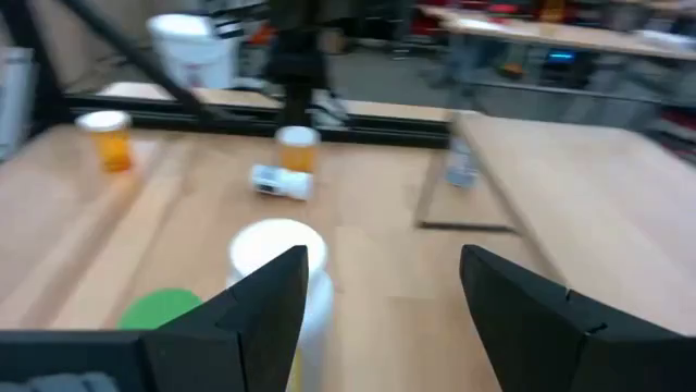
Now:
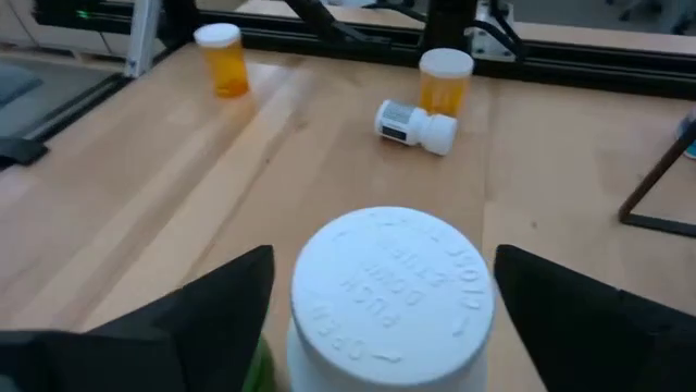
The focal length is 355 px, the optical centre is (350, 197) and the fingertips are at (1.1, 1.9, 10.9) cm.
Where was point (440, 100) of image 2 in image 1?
[296, 162]
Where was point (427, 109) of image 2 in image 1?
[288, 169]
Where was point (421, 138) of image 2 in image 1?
[287, 190]
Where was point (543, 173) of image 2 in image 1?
[372, 204]
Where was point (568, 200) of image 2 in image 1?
[388, 219]
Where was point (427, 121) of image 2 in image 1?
[289, 177]
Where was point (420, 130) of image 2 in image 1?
[285, 184]
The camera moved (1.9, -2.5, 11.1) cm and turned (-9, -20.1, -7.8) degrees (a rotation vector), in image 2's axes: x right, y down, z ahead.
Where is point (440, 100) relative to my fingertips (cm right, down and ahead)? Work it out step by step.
Match in image 1: (296, 162)
Lens distortion: small
Corrected for the turn = (296, 162) rotated by (9, 20.1, 7.8) degrees = (432, 105)
Shift in x = 432 − 440 = -8 px, too small to triangulate
Depth by eye ≈ 31.8 cm
Right of the camera = (x − centre x) × depth / focal length = (440 − 350) × 31.8 / 355 = 8.1 cm
Down from the camera = (y − centre y) × depth / focal length = (100 − 197) × 31.8 / 355 = -8.7 cm
From the fingertips = (right, down, depth) − fingertips = (8.1, -8.7, 31.8) − (1.1, 1.9, 10.9) = (7.0, -10.6, 20.9) cm
Between the fingers? no
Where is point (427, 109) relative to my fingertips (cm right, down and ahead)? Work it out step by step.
Match in image 1: (288, 169)
Lens distortion: small
Corrected for the turn = (288, 169) rotated by (9, 20.1, 7.8) degrees = (422, 111)
Shift in x = 422 − 427 = -5 px, too small to triangulate
Depth by eye ≈ 33.0 cm
Right of the camera ≈ 7.3 cm
Down from the camera ≈ -8.3 cm
From the fingertips = (right, down, depth) − fingertips = (7.3, -8.3, 33.0) − (1.1, 1.9, 10.9) = (6.2, -10.2, 22.1) cm
Between the fingers? no
